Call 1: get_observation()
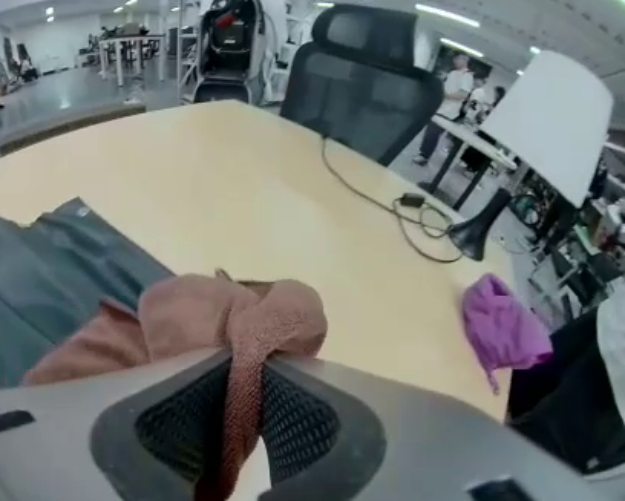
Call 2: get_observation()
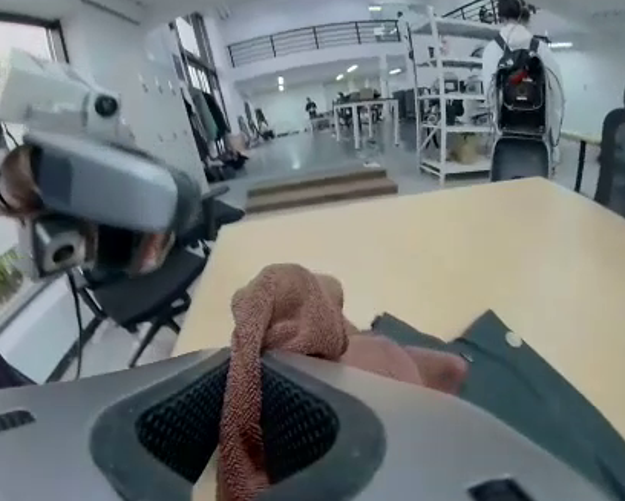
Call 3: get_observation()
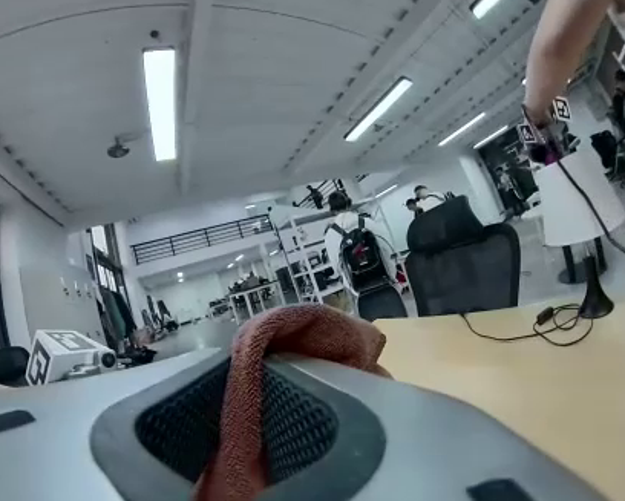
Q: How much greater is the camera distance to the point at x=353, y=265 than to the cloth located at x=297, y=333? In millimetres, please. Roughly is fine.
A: 1724 mm
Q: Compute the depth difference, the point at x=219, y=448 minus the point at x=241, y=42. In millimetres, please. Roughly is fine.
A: -1439 mm
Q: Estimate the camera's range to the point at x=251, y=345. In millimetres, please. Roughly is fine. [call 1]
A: 96 mm
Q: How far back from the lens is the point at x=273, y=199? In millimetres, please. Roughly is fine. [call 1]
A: 376 mm
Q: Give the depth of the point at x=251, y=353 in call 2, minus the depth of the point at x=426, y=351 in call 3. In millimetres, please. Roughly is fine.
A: -603 mm
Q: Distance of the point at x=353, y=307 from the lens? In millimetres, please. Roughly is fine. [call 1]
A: 284 mm
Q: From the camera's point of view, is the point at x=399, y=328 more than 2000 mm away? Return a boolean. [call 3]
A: false
